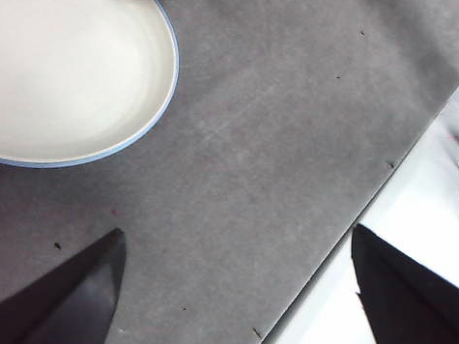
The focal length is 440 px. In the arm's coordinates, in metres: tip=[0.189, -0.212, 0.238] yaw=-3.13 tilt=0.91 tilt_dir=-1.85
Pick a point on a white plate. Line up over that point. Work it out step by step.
White plate: pixel (30, 46)
Going straight down, the gripper lands at: (133, 320)
Offset right in the image: about -0.102 m
Offset up in the image: about 0.185 m
Image right, in the arm's axes = (cos(yaw), sin(yaw)) = (cos(-3.13), sin(-3.13)) = (-1.000, -0.012)
Image up, in the arm's axes = (-sin(yaw), cos(yaw)) = (0.012, -1.000)
Move = offset right * image right + offset up * image up = -0.102 * (-1.000, -0.012) + 0.185 * (0.012, -1.000) = (0.104, -0.184) m
Goal = tip + move = (0.189, -0.212) + (0.104, -0.184) = (0.293, -0.396) m
Length of the move = sqrt(0.104^2 + (-0.184)^2) = 0.211 m
Lined up already (within 0.02 m)? 0.211 >= 0.02, so no
